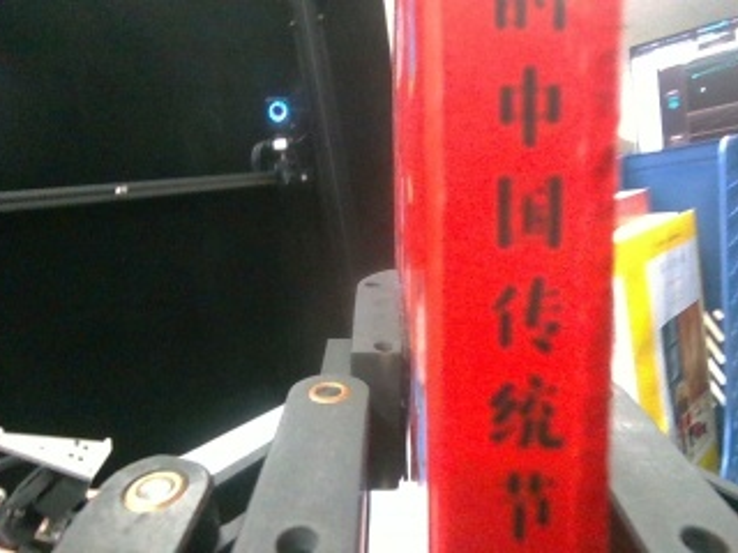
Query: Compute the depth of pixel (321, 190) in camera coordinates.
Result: 171.4 cm
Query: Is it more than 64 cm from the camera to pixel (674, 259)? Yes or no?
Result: no
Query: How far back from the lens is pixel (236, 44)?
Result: 152.9 cm
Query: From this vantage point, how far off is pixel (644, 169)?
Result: 40.8 cm
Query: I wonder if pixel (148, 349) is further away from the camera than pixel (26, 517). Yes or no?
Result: yes
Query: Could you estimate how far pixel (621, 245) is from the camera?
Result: 28.5 cm
